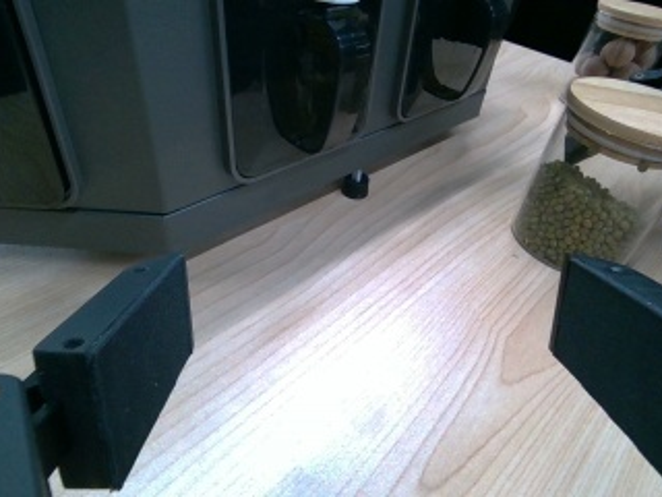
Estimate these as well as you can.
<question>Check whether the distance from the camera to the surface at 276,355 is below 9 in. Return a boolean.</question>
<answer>True</answer>
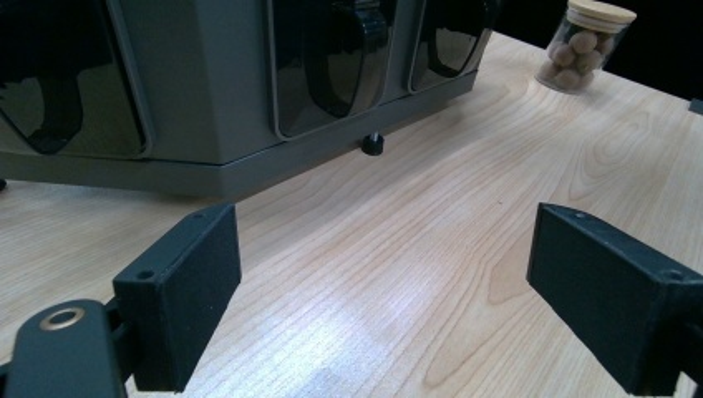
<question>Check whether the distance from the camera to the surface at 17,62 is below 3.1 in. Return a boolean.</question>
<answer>False</answer>
